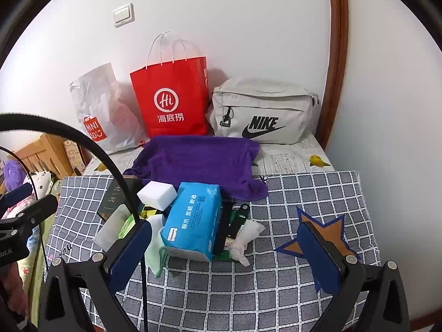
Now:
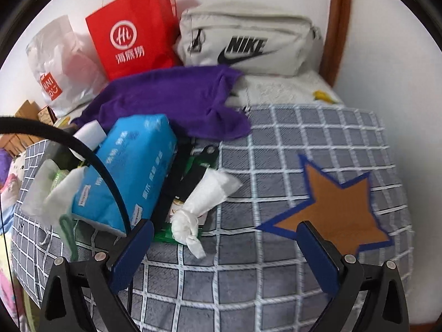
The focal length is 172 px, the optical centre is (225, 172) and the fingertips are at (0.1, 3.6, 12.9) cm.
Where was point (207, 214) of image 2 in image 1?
[247, 244]
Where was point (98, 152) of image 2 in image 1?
[174, 205]
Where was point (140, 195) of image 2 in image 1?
[210, 234]
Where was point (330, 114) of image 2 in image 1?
[320, 177]
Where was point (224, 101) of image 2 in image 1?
[251, 174]
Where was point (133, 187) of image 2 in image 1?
[208, 230]
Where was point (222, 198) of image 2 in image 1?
[257, 235]
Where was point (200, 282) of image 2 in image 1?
[245, 280]
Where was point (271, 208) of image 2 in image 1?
[281, 240]
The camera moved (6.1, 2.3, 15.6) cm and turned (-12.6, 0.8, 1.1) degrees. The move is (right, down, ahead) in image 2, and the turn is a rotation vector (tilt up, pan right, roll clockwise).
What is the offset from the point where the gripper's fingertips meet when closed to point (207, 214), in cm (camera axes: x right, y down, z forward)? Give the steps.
Match in image 1: (247, 244)
Lens distortion: too large to triangulate
Depth ≈ 18.4 cm
Right of the camera ≈ -1.9 cm
Down from the camera ≈ 4.7 cm
From the fingertips = (right, down, depth) − fingertips = (-1.9, 4.7, 18.4) − (0.1, 3.6, 12.9) = (-2.0, 1.1, 5.5) cm
Would the fingertips close on that exact spot? no
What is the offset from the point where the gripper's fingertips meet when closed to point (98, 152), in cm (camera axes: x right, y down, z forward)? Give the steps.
Match in image 1: (174, 205)
Lens distortion: too large to triangulate
Depth ≈ 18.0 cm
Right of the camera ≈ -16.8 cm
Down from the camera ≈ -2.6 cm
From the fingertips = (right, down, depth) − fingertips = (-16.8, -2.6, 18.0) − (0.1, 3.6, 12.9) = (-16.9, -6.2, 5.1) cm
Would the fingertips close on that exact spot? no
